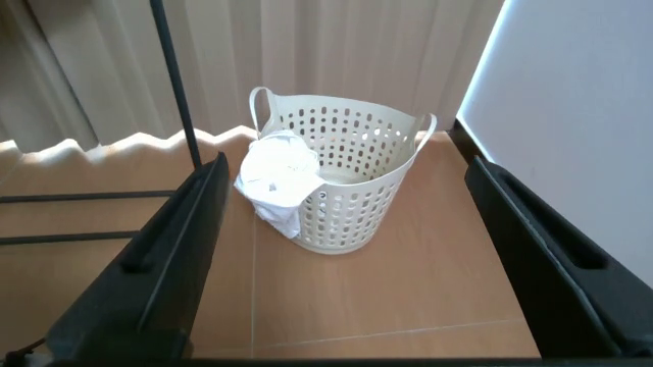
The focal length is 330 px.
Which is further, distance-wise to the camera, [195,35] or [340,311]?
[195,35]

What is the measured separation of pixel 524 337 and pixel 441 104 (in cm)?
87.5

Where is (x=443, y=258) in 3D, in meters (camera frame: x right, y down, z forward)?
(0.356, 0.228, 0.991)

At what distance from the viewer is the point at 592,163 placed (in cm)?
82.4

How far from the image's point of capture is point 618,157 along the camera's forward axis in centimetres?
76.1

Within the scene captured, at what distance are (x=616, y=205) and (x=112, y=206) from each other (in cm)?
139.0

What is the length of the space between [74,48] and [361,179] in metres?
0.978

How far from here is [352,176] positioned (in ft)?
3.770

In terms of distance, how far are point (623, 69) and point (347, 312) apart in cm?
86.1

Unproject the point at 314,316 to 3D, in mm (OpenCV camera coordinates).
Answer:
(-25, 340, 838)

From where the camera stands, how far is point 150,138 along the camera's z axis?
1.266 m

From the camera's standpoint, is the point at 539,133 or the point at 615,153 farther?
the point at 539,133

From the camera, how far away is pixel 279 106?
955mm

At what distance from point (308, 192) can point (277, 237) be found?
14.48 inches

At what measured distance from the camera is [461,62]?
4.015 ft

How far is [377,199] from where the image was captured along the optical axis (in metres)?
0.795

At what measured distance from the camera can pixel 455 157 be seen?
1340mm

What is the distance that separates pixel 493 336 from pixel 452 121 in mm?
883

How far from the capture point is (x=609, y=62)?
776 millimetres

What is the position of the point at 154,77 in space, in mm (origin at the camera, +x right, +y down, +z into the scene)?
(-576, -354, 1119)

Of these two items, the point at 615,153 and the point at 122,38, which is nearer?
the point at 615,153
